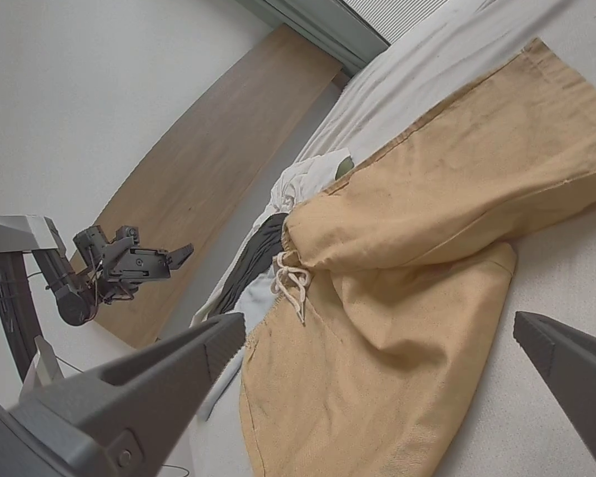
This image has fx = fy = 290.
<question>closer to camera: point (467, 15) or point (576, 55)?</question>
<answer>Point (576, 55)</answer>
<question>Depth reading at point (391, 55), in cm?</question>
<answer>Approx. 85.3 centimeters</answer>
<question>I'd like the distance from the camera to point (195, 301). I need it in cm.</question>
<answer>Approx. 108.0 centimeters</answer>
